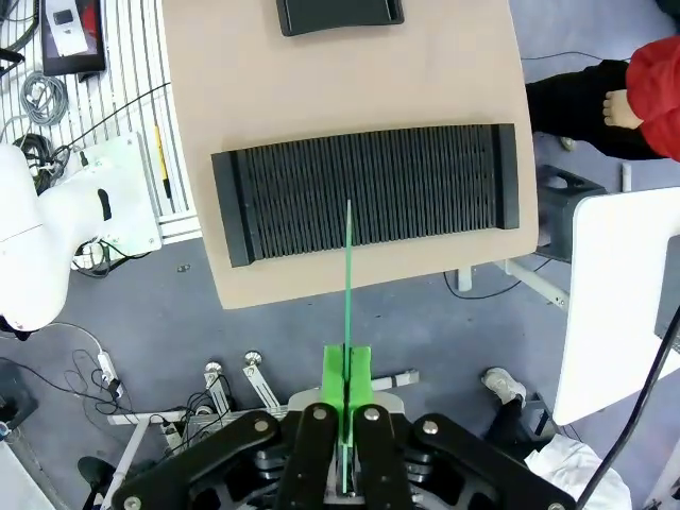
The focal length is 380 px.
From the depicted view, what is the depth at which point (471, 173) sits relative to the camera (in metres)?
0.59

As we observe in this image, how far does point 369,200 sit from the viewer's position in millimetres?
592

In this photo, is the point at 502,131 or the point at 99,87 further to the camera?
the point at 99,87

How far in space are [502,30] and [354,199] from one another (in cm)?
41.3

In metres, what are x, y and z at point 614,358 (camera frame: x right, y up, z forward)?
(0.732, -0.246, 0.799)

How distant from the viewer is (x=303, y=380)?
1737 mm

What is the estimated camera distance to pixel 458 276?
1.65 metres

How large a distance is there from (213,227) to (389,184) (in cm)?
29.6

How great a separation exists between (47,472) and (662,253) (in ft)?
11.51

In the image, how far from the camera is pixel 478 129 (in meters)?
0.57

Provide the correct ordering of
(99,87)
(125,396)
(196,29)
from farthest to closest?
(125,396), (99,87), (196,29)

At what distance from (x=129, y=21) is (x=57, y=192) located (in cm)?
41.6

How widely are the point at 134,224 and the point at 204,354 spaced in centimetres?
109.8

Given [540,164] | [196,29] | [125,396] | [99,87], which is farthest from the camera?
[125,396]

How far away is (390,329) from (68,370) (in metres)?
1.71

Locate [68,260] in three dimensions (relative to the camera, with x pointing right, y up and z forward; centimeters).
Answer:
(-37.7, 0.7, 43.7)

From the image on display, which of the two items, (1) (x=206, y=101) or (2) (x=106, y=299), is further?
(2) (x=106, y=299)

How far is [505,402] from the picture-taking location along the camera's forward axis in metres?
1.74

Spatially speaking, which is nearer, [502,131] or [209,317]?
[502,131]

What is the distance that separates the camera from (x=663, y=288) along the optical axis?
2.434 feet

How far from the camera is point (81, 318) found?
5.072 ft

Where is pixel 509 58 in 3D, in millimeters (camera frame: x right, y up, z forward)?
(303, 366, 556)

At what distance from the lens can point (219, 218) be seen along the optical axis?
1.968 feet
